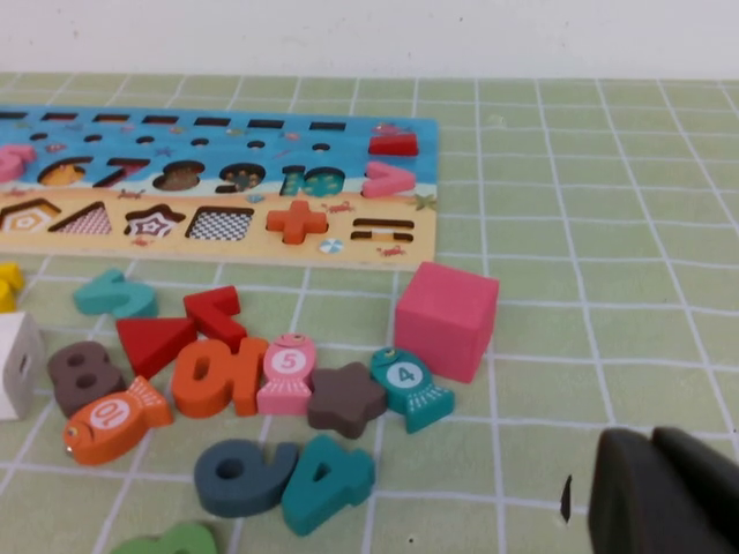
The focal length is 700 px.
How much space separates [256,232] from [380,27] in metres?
0.277

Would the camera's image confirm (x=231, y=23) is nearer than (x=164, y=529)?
No

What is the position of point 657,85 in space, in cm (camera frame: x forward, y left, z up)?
(60.4, -25.4, 17.3)

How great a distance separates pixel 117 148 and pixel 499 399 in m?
0.335

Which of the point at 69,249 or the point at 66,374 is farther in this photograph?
the point at 69,249

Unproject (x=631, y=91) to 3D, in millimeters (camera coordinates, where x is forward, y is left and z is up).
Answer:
(592, -227, 165)

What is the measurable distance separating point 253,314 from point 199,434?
80 millimetres

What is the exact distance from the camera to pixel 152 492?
0.916 ft

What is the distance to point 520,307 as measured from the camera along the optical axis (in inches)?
14.55

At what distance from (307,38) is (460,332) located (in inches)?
15.44

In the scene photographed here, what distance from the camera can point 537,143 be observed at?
0.518 m

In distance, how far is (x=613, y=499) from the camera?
0.101 metres

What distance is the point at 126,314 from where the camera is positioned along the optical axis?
1.133 feet

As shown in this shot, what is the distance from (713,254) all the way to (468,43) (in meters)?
0.295

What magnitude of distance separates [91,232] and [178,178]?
0.074m

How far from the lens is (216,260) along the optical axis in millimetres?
398

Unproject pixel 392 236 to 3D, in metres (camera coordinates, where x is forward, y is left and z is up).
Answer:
(0.415, -0.018, 0.030)

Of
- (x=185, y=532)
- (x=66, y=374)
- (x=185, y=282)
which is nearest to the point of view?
(x=185, y=532)

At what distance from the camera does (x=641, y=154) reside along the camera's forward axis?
50.6 cm

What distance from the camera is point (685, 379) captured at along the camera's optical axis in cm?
33.1

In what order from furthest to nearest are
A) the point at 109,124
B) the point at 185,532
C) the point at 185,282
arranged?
1. the point at 109,124
2. the point at 185,282
3. the point at 185,532

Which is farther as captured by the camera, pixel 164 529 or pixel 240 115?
pixel 240 115

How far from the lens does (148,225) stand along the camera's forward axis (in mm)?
428
